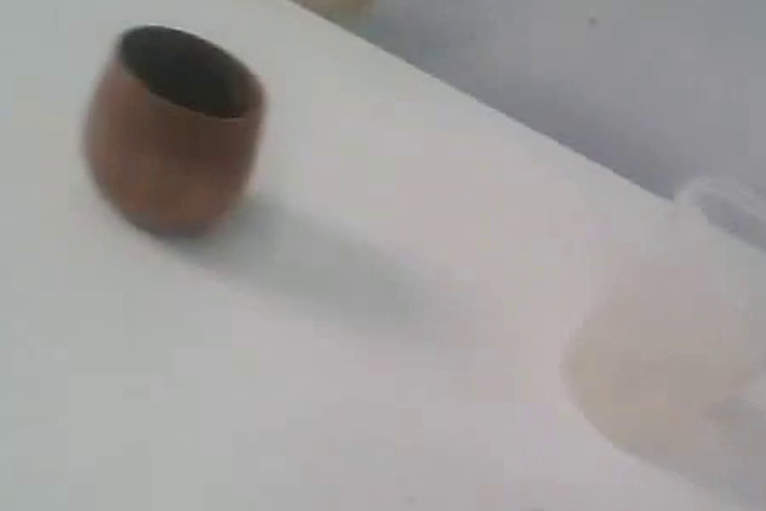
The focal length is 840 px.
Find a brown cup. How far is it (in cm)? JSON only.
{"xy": [172, 128], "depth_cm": 36.0}
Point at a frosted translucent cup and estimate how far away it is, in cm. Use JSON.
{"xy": [674, 350], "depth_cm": 44.5}
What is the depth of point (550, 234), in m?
0.61
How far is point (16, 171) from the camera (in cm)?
38.9
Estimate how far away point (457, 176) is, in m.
0.60
